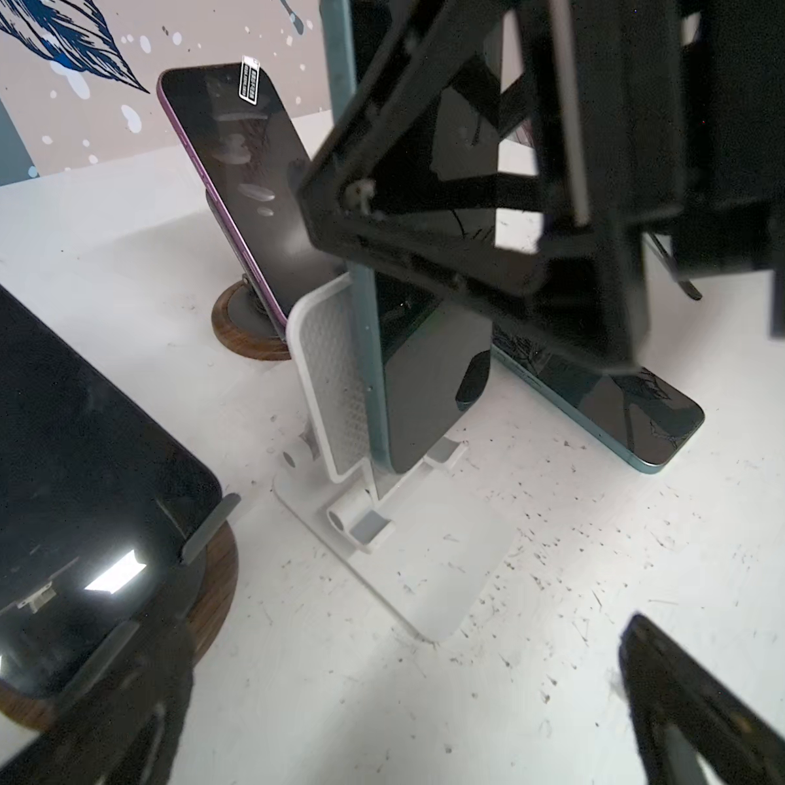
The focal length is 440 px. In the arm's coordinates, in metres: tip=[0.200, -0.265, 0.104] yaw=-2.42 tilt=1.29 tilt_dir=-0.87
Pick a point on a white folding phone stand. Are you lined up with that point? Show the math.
White folding phone stand: pixel (331, 367)
Going straight down, the gripper lands at: (382, 742)
Error right in the image ≈ -0.021 m
Error up in the image ≈ 0.069 m
Image right, in the arm's axes = (cos(yaw), sin(yaw)) = (cos(-2.42), sin(-2.42)) = (-0.751, -0.661)
Image up, in the arm's axes = (-sin(yaw), cos(yaw)) = (0.661, -0.751)
Move = error right × image right + error up × image up = -0.021 × (-0.751, -0.661) + 0.069 × (0.661, -0.751) = (0.061, -0.038) m
New position = tip + move = (0.200, -0.265) + (0.061, -0.038) = (0.261, -0.303) m
Distance to move = √(0.061² + (-0.038)²) = 0.072 m
Lined up (within 0.02 m)? 0.072 ≥ 0.02, so no
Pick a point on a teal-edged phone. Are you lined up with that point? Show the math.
Teal-edged phone: pixel (424, 407)
Going straight down, the gripper lands at: (382, 742)
Error right in the image ≈ 0.009 m
Error up in the image ≈ 0.068 m
Image right, in the arm's axes = (cos(yaw), sin(yaw)) = (cos(-2.42), sin(-2.42)) = (-0.751, -0.661)
Image up, in the arm's axes = (-sin(yaw), cos(yaw)) = (0.661, -0.751)
Move = error right × image right + error up × image up = 0.009 × (-0.751, -0.661) + 0.068 × (0.661, -0.751) = (0.038, -0.057) m
New position = tip + move = (0.200, -0.265) + (0.038, -0.057) = (0.238, -0.322) m
Distance to move = √(0.038² + (-0.057)²) = 0.069 m
Lined up (within 0.02 m)? 0.069 ≥ 0.02, so no
